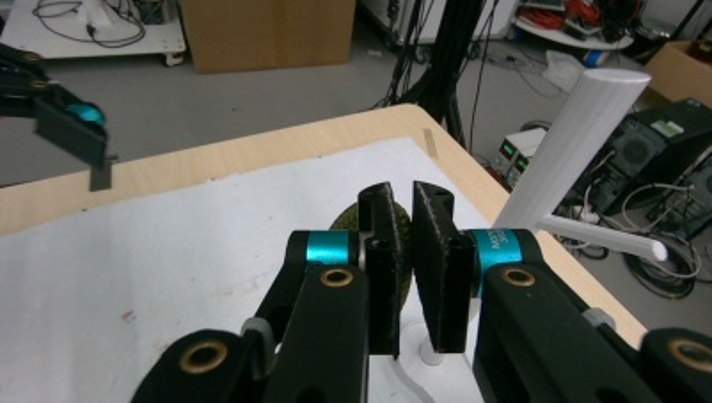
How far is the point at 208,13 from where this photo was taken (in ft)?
5.214

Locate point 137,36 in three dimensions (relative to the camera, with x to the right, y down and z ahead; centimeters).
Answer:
(-99.9, -75.6, 177.0)

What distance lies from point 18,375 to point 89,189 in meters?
0.201

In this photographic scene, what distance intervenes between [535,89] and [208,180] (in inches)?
80.66

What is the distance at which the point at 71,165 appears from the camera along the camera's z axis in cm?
130.6

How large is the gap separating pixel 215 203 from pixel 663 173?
154.3 cm

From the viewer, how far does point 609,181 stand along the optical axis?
1367mm

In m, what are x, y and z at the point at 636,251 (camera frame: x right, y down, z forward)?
(0.104, 0.018, 0.140)

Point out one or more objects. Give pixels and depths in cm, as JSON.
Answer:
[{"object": "side peg", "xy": [602, 235], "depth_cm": 15.1}]

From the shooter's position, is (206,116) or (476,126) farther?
(476,126)

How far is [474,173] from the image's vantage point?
509mm

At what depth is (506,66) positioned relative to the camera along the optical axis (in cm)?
219.0

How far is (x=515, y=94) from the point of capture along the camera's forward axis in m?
1.978

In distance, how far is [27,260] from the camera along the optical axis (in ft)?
1.114

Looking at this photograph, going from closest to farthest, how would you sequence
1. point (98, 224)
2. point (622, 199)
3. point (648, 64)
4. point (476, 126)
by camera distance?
1. point (98, 224)
2. point (622, 199)
3. point (476, 126)
4. point (648, 64)

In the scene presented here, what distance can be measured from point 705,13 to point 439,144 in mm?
2948

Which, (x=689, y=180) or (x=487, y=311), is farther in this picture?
(x=689, y=180)

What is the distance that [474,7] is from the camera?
111.2 cm
